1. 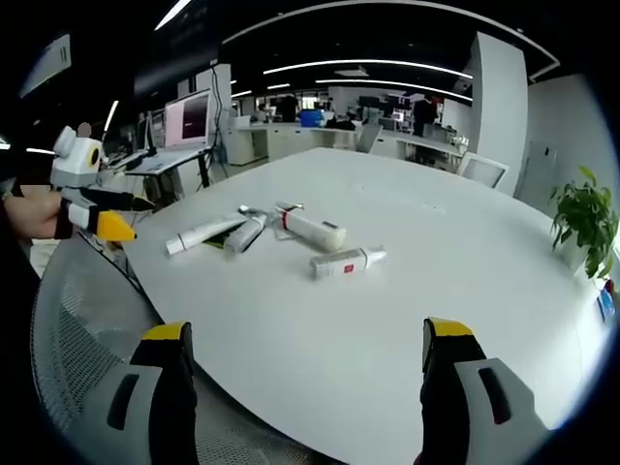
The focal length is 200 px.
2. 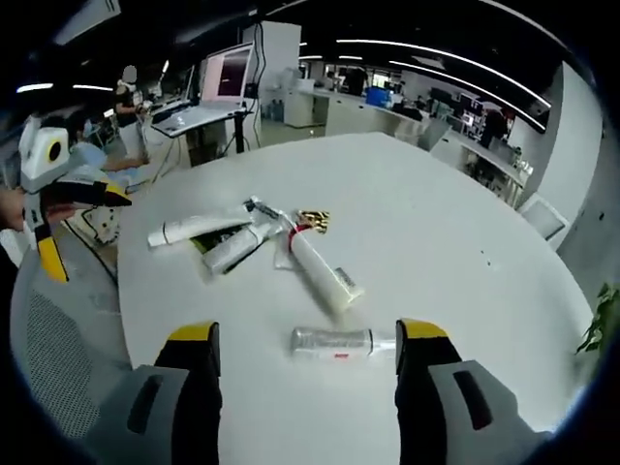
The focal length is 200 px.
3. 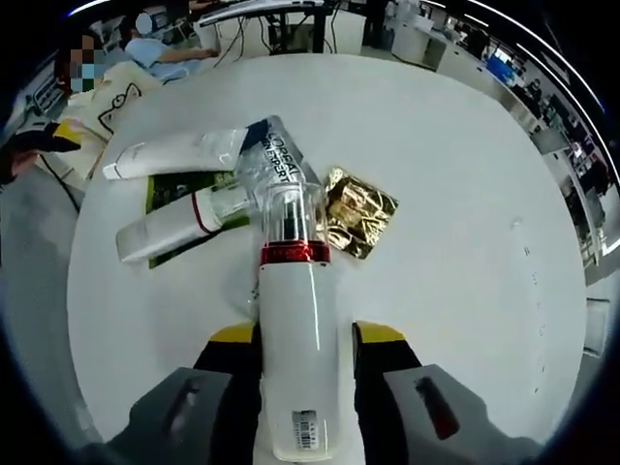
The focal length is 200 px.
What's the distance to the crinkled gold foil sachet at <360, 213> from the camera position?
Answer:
154 mm
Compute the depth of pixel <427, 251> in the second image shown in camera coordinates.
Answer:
330 mm
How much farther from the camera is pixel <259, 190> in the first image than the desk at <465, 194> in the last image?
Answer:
441 mm
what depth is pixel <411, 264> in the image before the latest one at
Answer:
305 mm
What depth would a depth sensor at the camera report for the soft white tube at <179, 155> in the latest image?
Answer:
157 mm
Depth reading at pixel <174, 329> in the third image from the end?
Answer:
81 mm
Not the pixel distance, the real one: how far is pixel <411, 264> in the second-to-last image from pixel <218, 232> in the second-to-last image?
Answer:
327 mm
